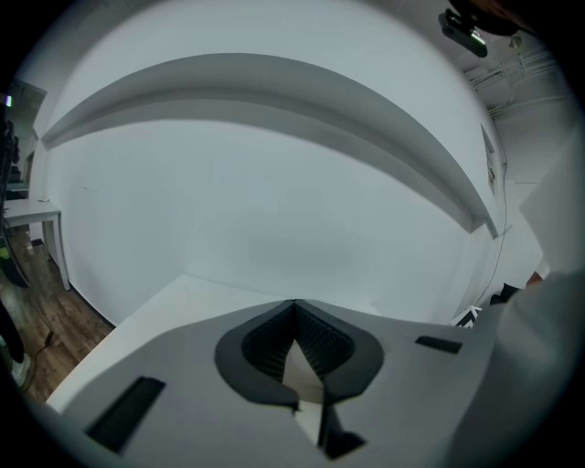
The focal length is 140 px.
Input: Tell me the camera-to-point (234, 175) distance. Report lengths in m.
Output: About 0.408 m
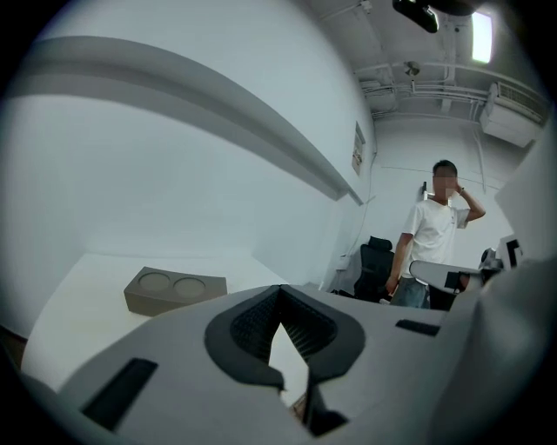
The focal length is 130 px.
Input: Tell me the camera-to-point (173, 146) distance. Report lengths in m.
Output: About 0.382 m
